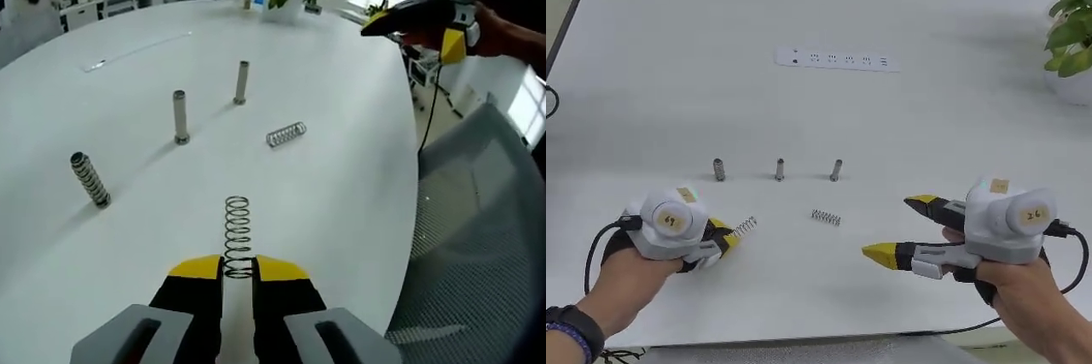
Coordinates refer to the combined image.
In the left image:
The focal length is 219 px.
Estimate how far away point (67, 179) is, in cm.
17.2
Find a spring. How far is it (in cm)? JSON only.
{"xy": [239, 232], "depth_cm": 16.5}
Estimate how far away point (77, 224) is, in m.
0.144
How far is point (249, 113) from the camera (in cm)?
27.2
